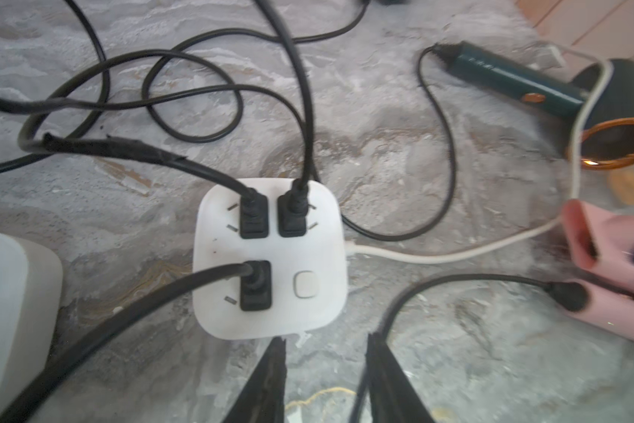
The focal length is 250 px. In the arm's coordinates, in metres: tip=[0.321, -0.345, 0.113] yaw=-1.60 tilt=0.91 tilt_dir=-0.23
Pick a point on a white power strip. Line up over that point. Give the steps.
White power strip: pixel (270, 257)
Where the gripper would land: (301, 336)
Offset right in the image: about -0.022 m
Offset up in the image: about 0.042 m
Image right, in the arm's axes = (cos(yaw), sin(yaw)) = (cos(-1.60), sin(-1.60)) = (-0.029, -1.000)
Image up, in the arm's axes = (-sin(yaw), cos(yaw)) = (1.000, -0.029)
Move = offset right * image right + offset up * image up = -0.022 * (-0.029, -1.000) + 0.042 * (1.000, -0.029) = (0.043, 0.021) m
Goal = tip + move = (0.321, -0.345) + (0.043, 0.021) = (0.364, -0.324) m
Distance to move = sqrt(0.043^2 + 0.021^2) = 0.048 m
Lined up to begin with (within 0.02 m)? 0.048 >= 0.02, so no
